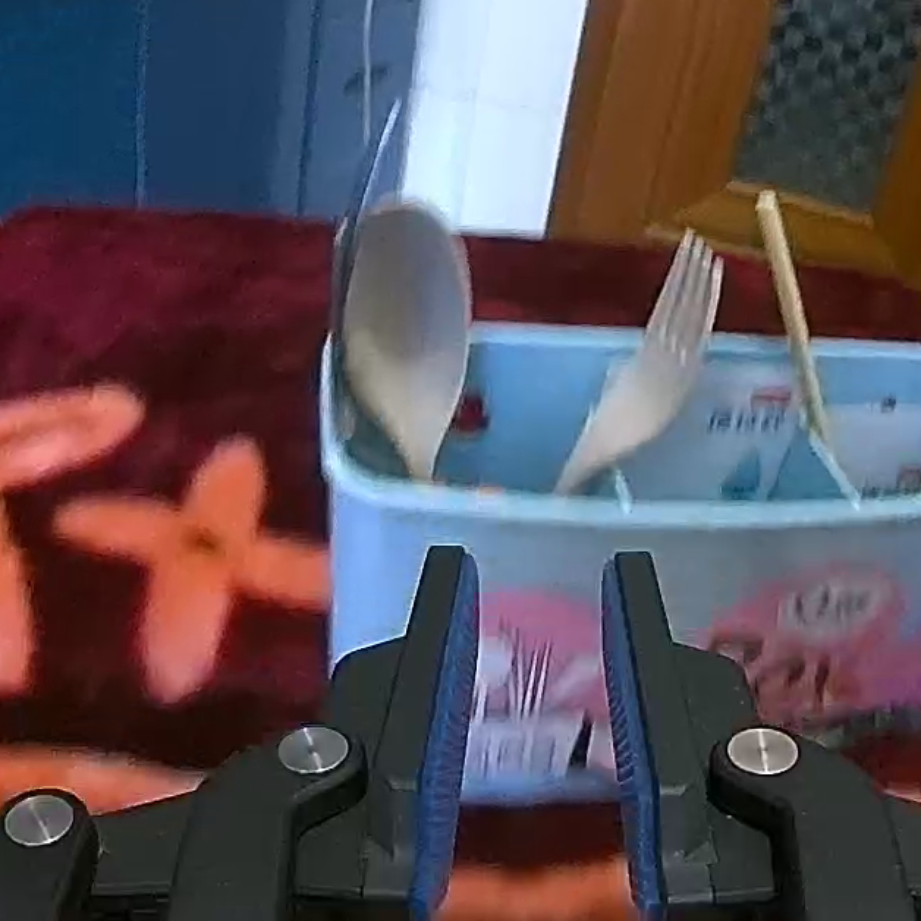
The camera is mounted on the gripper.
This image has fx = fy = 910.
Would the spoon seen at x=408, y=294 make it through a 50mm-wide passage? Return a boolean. true
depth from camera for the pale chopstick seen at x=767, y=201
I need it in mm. 218mm
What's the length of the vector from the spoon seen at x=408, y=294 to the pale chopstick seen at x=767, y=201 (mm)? 91mm
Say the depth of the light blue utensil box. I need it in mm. 182mm
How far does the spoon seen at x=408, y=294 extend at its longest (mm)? 53mm
